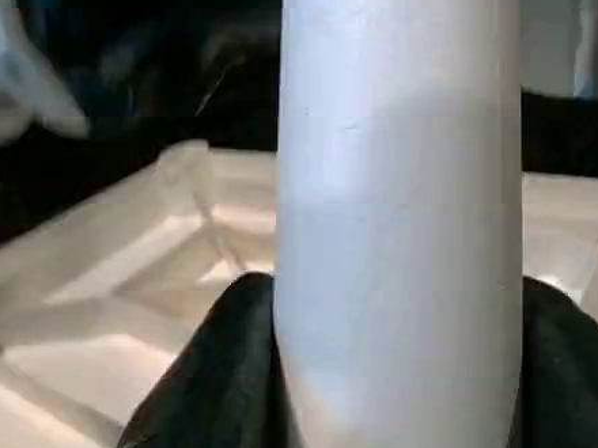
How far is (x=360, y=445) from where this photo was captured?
7.6cm

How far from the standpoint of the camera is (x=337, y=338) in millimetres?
77

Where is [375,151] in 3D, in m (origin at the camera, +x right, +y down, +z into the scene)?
(0.011, -0.011, 0.079)

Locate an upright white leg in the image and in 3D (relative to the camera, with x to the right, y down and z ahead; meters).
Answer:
(397, 232), at (0.014, 0.001, 0.076)

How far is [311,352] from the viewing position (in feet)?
0.258

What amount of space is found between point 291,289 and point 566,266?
10.13 inches

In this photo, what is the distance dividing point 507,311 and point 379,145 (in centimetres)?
3.2

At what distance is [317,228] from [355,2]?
3.5 centimetres

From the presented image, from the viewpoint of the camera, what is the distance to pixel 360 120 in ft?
0.264

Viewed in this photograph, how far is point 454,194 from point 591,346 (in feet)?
0.097

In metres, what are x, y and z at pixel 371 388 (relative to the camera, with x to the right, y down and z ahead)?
(0.010, 0.024, 0.075)

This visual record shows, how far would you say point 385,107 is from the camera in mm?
80

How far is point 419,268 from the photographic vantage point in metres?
0.076

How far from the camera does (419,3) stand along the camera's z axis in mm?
81

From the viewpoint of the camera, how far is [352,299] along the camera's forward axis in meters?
0.077
